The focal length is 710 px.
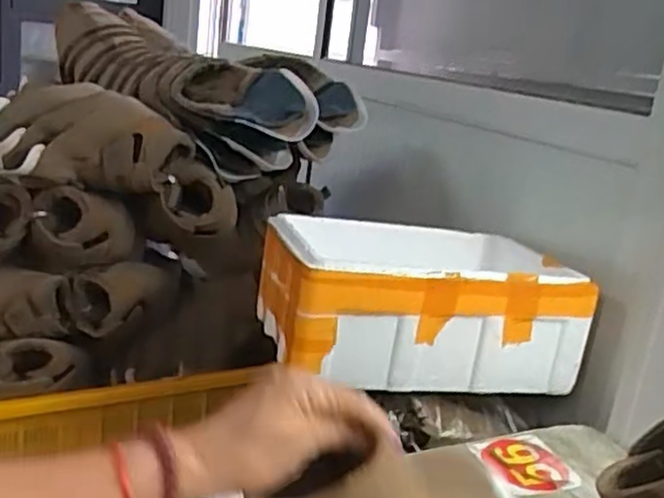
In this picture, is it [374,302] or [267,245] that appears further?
[267,245]

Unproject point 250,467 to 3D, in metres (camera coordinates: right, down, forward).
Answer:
(-0.044, 0.119, 0.383)

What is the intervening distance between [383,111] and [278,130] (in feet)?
1.63

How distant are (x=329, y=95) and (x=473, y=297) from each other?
21.97 inches

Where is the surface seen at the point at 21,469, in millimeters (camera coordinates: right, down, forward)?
(-158, 112, 356)

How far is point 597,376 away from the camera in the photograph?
0.98 m

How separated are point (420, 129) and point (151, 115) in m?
0.67

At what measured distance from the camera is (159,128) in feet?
3.37

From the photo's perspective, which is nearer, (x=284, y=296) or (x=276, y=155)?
(x=284, y=296)

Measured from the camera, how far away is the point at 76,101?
3.540 ft

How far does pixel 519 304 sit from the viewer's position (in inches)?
36.01

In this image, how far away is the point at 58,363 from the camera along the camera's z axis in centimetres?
112.2

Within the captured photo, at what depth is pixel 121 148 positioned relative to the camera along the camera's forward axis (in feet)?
3.33

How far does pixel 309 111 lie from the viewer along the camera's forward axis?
1.13 metres

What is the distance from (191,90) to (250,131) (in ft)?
0.55

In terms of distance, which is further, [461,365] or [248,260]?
[248,260]

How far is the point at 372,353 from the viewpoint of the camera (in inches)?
34.97

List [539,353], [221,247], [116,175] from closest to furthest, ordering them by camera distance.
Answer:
1. [539,353]
2. [116,175]
3. [221,247]

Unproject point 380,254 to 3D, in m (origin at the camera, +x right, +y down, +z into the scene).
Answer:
(0.077, 0.009, 1.127)

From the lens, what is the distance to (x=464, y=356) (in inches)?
36.32

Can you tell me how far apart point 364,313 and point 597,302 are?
350 mm

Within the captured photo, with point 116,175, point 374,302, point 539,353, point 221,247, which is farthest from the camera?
point 221,247

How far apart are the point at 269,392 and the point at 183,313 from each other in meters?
1.01
